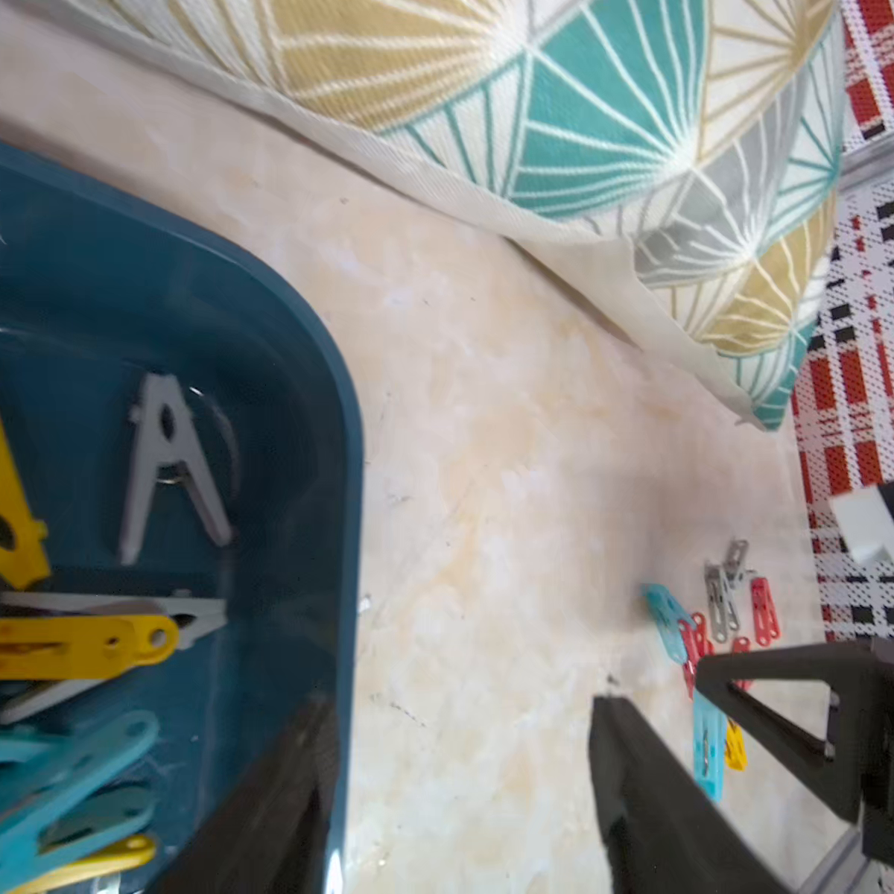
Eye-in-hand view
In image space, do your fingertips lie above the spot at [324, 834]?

Yes.

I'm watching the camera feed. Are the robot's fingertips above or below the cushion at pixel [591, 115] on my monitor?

Below.

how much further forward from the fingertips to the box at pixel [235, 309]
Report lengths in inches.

3.2in.

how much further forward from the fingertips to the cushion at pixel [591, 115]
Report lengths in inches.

5.1in.

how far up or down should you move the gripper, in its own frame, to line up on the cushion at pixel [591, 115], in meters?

0.103m up.

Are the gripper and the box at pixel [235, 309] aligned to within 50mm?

No.

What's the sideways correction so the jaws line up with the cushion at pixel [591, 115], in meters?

0.043m right.

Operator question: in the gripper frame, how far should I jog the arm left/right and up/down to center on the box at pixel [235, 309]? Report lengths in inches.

2.6in left / 2.2in up.

